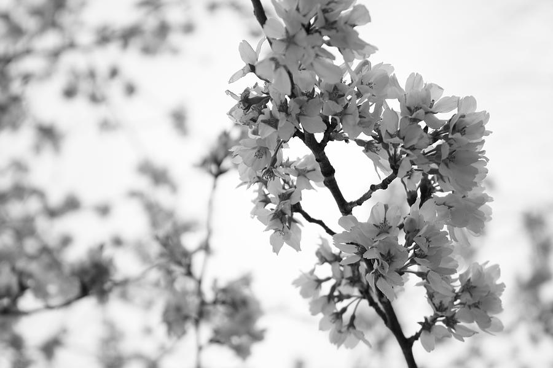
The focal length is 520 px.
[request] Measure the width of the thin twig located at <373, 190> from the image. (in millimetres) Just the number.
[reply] 5
